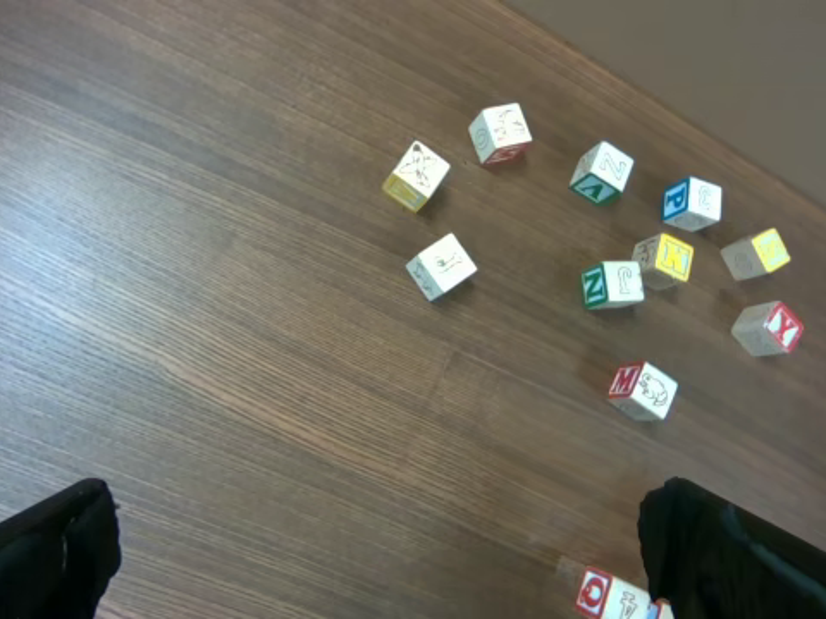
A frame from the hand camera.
Before I pick it up, is the green-faced cube at (608,281) wider than 2 centimeters? Answer yes or no.
Answer:
Yes
